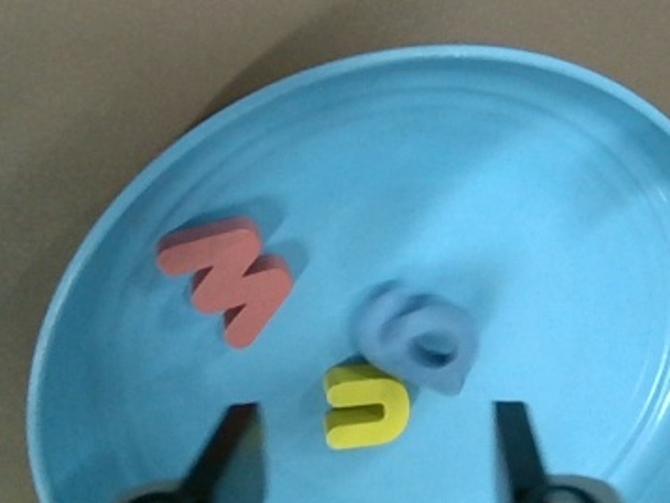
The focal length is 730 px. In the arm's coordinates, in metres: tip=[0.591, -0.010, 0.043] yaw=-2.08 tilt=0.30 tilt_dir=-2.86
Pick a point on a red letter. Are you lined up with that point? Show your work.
Red letter: at (228, 278)
Going straight down, the gripper lands at: (352, 334)
Offset right in the picture: about -0.032 m
Offset up in the picture: about 0.024 m
Picture right, in the arm's axes = (cos(yaw), sin(yaw)) = (cos(-2.08), sin(-2.08)) = (-0.487, -0.873)
Picture up, in the arm's axes = (-sin(yaw), cos(yaw)) = (0.873, -0.487)
Move = offset right * picture right + offset up * picture up = -0.032 * (-0.487, -0.873) + 0.024 * (0.873, -0.487) = (0.037, 0.016) m
Target = tip + move = (0.591, -0.010) + (0.037, 0.016) = (0.628, 0.006) m
Distance to move = sqrt(0.037^2 + 0.016^2) = 0.040 m
Lined up (within 0.02 m)? 0.040 >= 0.02, so no
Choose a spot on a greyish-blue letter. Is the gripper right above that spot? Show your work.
Greyish-blue letter: at (417, 333)
Going straight down, the gripper lands at: (352, 334)
Offset right in the picture: about 0.018 m
Offset up in the picture: about -0.002 m
Picture right, in the arm's axes = (cos(yaw), sin(yaw)) = (cos(-2.08), sin(-2.08)) = (-0.487, -0.873)
Picture up, in the arm's axes = (-sin(yaw), cos(yaw)) = (0.873, -0.487)
Move = offset right * picture right + offset up * picture up = 0.018 * (-0.487, -0.873) + (-0.002) * (0.873, -0.487) = (-0.011, -0.015) m
Target = tip + move = (0.591, -0.010) + (-0.011, -0.015) = (0.580, -0.025) m
Distance to move = sqrt((-0.011)^2 + (-0.015)^2) = 0.019 m
Lined up (within 0.02 m)? 0.019 < 0.02, so yes
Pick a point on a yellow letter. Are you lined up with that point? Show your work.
Yellow letter: at (366, 408)
Going straight down, the gripper lands at: (352, 334)
Offset right in the picture: about 0.003 m
Offset up in the picture: about -0.024 m
Picture right, in the arm's axes = (cos(yaw), sin(yaw)) = (cos(-2.08), sin(-2.08)) = (-0.487, -0.873)
Picture up, in the arm's axes = (-sin(yaw), cos(yaw)) = (0.873, -0.487)
Move = offset right * picture right + offset up * picture up = 0.003 * (-0.487, -0.873) + (-0.024) * (0.873, -0.487) = (-0.022, 0.009) m
Target = tip + move = (0.591, -0.010) + (-0.022, 0.009) = (0.569, -0.001) m
Distance to move = sqrt((-0.022)^2 + 0.009^2) = 0.024 m
Lined up (within 0.02 m)? 0.024 >= 0.02, so no
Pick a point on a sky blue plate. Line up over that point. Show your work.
Sky blue plate: at (631, 203)
Going straight down, the gripper lands at: (352, 334)
Offset right in the picture: about 0.080 m
Offset up in the picture: about 0.033 m
Picture right, in the arm's axes = (cos(yaw), sin(yaw)) = (cos(-2.08), sin(-2.08)) = (-0.487, -0.873)
Picture up, in the arm's axes = (-sin(yaw), cos(yaw)) = (0.873, -0.487)
Move = offset right * picture right + offset up * picture up = 0.080 * (-0.487, -0.873) + 0.033 * (0.873, -0.487) = (-0.010, -0.086) m
Target = tip + move = (0.591, -0.010) + (-0.010, -0.086) = (0.581, -0.096) m
Distance to move = sqrt((-0.010)^2 + (-0.086)^2) = 0.087 m
Already lined up (within 0.02 m)? 0.087 >= 0.02, so no
